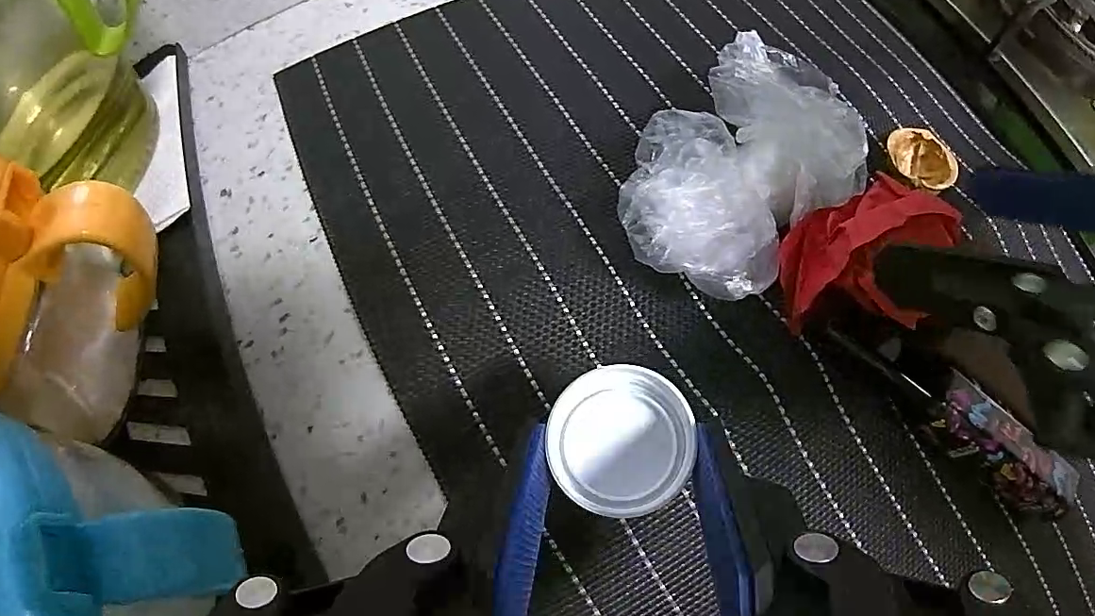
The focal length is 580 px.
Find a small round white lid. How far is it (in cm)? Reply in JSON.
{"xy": [622, 430], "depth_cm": 11.9}
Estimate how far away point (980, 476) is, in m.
0.17
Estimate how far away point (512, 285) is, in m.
0.18
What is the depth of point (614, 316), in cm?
18.6
